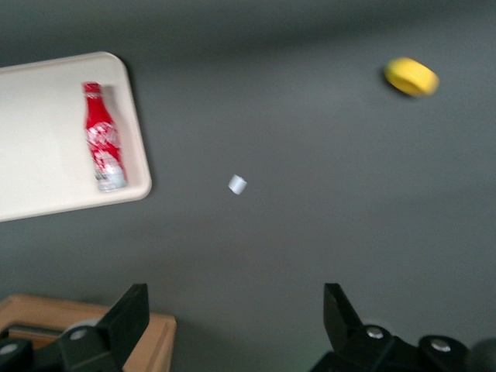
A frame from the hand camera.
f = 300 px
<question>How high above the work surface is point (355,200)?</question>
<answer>0.0 cm.</answer>
